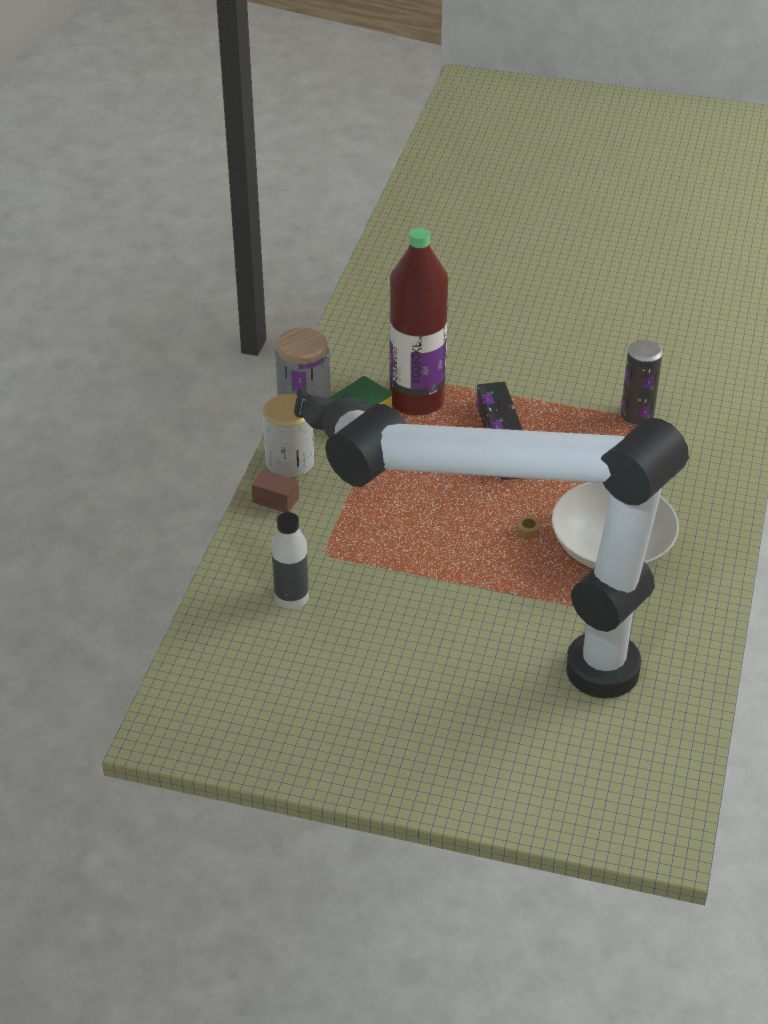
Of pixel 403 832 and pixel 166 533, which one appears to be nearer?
pixel 403 832

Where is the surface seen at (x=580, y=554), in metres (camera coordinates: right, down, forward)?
(0.275, 0.060, 2.413)

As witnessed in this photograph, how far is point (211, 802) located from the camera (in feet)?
10.26

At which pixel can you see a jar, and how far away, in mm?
(303, 363), 2625 mm

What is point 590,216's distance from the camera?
3134mm

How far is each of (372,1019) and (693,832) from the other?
899 mm

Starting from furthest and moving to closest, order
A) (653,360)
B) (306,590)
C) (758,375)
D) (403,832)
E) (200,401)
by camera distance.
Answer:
(200,401)
(758,375)
(653,360)
(306,590)
(403,832)

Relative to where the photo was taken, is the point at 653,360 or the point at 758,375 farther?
the point at 758,375

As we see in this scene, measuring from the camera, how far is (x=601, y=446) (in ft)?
6.68

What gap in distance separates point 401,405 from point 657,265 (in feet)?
1.99

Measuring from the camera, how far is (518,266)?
9.901ft

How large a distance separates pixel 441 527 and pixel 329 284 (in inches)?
74.74

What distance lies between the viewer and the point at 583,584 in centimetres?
217.8

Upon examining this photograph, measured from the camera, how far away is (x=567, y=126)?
336.9 centimetres

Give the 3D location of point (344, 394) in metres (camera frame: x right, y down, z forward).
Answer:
(-0.062, -0.184, 2.696)

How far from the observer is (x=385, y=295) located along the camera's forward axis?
2.95m

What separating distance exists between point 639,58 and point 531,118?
0.848 feet

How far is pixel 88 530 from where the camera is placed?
365.6 centimetres
